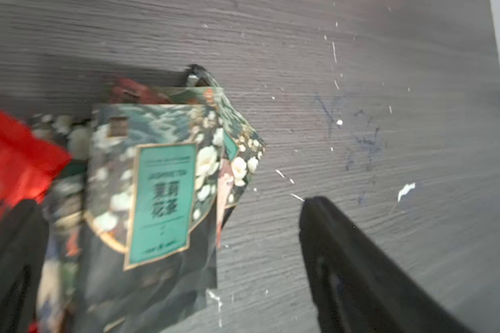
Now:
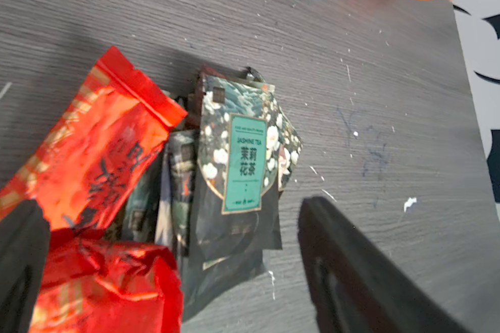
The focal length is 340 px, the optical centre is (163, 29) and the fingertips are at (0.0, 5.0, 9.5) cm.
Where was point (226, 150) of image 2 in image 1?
[129, 192]
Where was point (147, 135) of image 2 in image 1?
[20, 186]
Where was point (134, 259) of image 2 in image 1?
out of view
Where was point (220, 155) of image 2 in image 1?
[122, 200]
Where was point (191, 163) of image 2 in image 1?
[79, 216]
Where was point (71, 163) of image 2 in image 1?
out of view
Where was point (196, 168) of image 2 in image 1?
[84, 222]
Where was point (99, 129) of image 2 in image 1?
out of view
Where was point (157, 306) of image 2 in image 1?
out of view
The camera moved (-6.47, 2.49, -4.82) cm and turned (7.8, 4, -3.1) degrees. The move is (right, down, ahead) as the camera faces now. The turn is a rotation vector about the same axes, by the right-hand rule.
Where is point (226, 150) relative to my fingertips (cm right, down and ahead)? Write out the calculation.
Same point in image 1: (129, 192)
Lens distortion: small
Corrected for the turn = (129, 192) rotated by (-7.8, -4, 3.1) degrees = (90, 253)
Shift in x = 90 - 226 = -136 px
Pixels from centre = 90 - 163 = -73 px
Depth = (focal length · move right - pixels from centre · move ahead) / shift = (340 · (-6.47) - (-73) · (-4.82)) / (-136) = (-2199.8 - 351.86) / (-136) = -2551.66 / (-136) = 18.8 cm
Right of the camera ≈ 3.5 cm
Down from the camera ≈ 6.3 cm
Offset = (right, down, depth) - fingertips = (3.5, 6.3, 18.8) - (0.0, 5.0, 9.5) = (3.5, 1.3, 9.3) cm
Is that point where the fingertips would close? no
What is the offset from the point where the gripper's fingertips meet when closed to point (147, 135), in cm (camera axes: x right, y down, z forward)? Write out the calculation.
Same point in image 1: (20, 186)
Lens distortion: small
Corrected for the turn = (20, 186) rotated by (-7.8, -4, 3.1) degrees = (-32, 243)
Shift in x = -32 - 147 = -179 px
Pixels from centre = -32 - 163 = -195 px
Depth = (focal length · move right - pixels from centre · move ahead) / shift = (340 · (-6.47) - (-195) · (-4.82)) / (-179) = (-2199.8 - 939.9) / (-179) = -3139.7 / (-179) = 17.5 cm
Right of the camera ≈ -0.8 cm
Down from the camera ≈ 5.1 cm
Offset = (right, down, depth) - fingertips = (-0.8, 5.1, 17.5) - (0.0, 5.0, 9.5) = (-0.8, 0.1, 8.0) cm
Is that point where the fingertips would close? no
